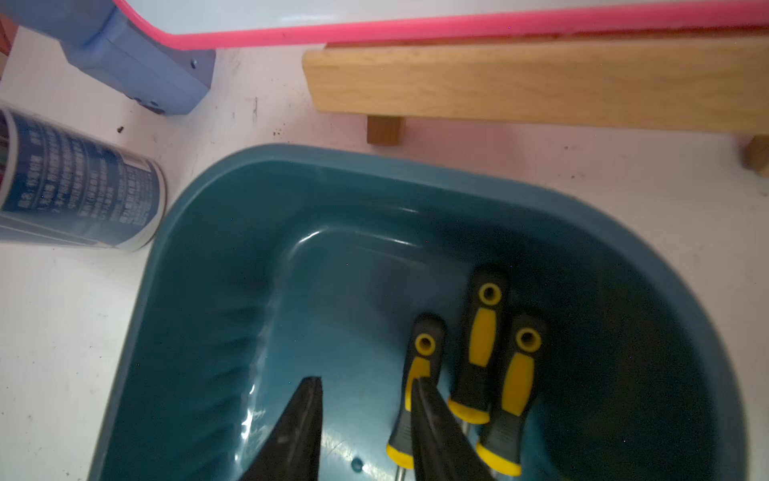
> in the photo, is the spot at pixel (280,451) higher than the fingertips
no
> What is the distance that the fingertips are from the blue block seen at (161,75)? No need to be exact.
approx. 20 centimetres
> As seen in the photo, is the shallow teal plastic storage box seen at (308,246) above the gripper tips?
yes
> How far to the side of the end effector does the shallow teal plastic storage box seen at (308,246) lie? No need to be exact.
4 centimetres left
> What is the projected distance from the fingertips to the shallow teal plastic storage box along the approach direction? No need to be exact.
approx. 7 centimetres
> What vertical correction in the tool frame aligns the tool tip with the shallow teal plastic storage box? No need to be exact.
2 centimetres up
